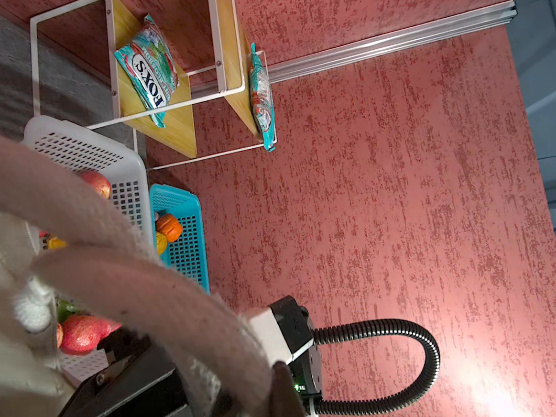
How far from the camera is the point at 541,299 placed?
2.509ft

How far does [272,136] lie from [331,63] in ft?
1.002

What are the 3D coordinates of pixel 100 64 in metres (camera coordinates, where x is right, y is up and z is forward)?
(-0.388, 0.292, 0.663)

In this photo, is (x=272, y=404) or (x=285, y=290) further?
(x=285, y=290)

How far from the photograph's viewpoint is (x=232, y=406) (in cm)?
7.6

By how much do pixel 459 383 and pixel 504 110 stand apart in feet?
1.970

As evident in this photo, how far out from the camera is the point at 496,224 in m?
0.783

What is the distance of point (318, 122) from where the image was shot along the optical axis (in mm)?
850

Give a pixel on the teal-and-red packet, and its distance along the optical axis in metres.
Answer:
(146, 70), 0.512 metres

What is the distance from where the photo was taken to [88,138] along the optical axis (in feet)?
1.574

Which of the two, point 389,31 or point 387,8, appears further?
point 389,31

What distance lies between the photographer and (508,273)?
777mm

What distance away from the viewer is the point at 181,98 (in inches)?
28.22

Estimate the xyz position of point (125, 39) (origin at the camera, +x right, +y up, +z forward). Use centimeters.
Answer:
(-25.5, 26.2, 50.9)

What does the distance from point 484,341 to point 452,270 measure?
157 millimetres

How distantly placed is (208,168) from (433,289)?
63.7 cm

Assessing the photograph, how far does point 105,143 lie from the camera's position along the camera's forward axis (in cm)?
51.4

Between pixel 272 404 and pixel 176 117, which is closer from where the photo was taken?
pixel 272 404
